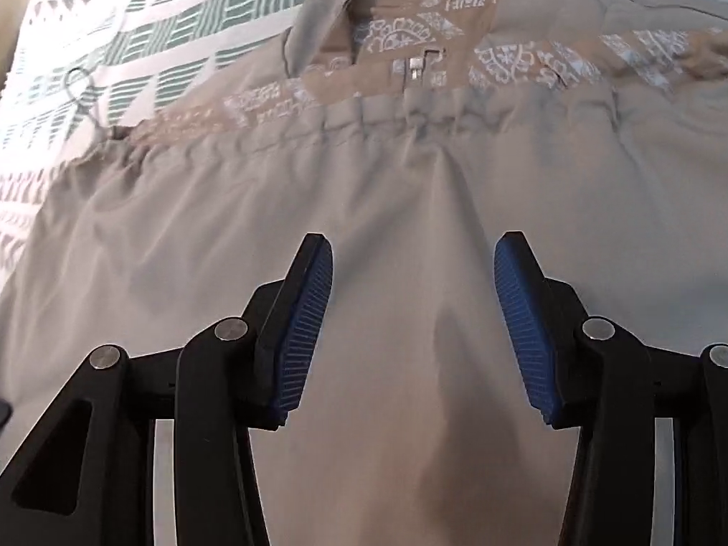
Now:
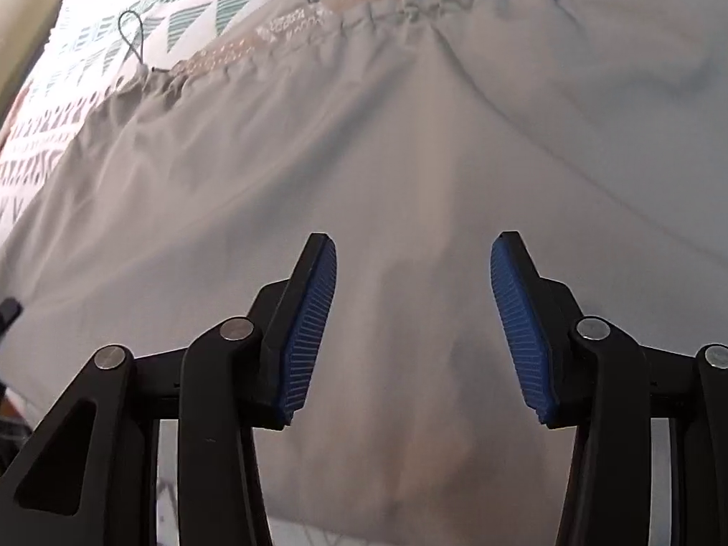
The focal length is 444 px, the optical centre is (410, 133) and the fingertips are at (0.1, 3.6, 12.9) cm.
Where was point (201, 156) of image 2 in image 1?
[159, 279]
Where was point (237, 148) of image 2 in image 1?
[197, 279]
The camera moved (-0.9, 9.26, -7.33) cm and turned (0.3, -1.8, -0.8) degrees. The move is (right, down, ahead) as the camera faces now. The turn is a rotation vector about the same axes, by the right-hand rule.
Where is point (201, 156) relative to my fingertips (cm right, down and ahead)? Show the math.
Same point in image 1: (159, 279)
Lens distortion: too large to triangulate
Depth by eye ≈ 30.4 cm
Right of the camera ≈ -15.6 cm
Down from the camera ≈ 1.8 cm
From the fingertips = (right, down, depth) − fingertips = (-15.6, 1.8, 30.4) − (0.1, 3.6, 12.9) = (-15.7, -1.8, 17.5) cm
Would closing now pinch that exact spot? no
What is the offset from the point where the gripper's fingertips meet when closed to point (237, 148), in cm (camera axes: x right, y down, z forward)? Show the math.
Same point in image 1: (197, 279)
Lens distortion: too large to triangulate
Depth by eye ≈ 29.5 cm
Right of the camera ≈ -12.2 cm
Down from the camera ≈ 1.1 cm
From the fingertips = (right, down, depth) − fingertips = (-12.2, 1.1, 29.5) − (0.1, 3.6, 12.9) = (-12.3, -2.5, 16.6) cm
Would closing now pinch that exact spot? no
